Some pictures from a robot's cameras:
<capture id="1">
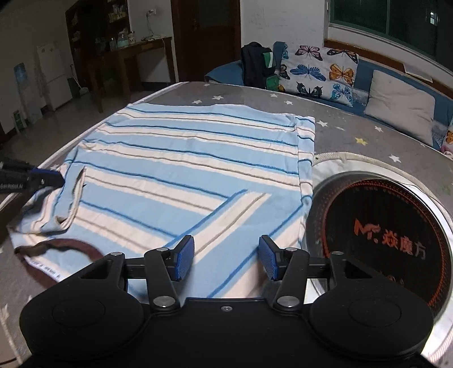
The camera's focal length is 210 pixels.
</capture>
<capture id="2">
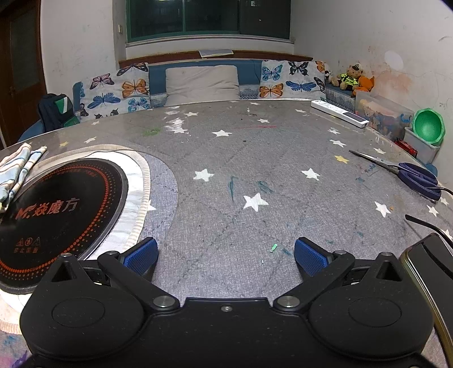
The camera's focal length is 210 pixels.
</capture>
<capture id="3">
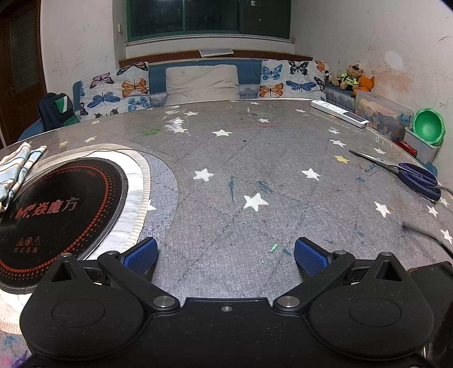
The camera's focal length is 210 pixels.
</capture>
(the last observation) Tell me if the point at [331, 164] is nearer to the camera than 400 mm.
Yes.
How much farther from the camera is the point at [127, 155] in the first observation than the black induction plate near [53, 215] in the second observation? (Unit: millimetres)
118 mm.
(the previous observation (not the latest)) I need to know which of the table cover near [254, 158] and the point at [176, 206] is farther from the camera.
The table cover near [254, 158].
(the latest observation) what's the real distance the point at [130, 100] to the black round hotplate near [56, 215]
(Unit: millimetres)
1541 mm.
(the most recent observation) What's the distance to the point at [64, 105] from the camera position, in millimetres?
1057 mm.
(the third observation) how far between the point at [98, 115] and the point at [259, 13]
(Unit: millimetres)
2329 mm.
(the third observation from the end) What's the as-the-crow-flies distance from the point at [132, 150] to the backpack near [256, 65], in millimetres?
1166 mm.
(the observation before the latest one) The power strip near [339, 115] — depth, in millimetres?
442 mm.
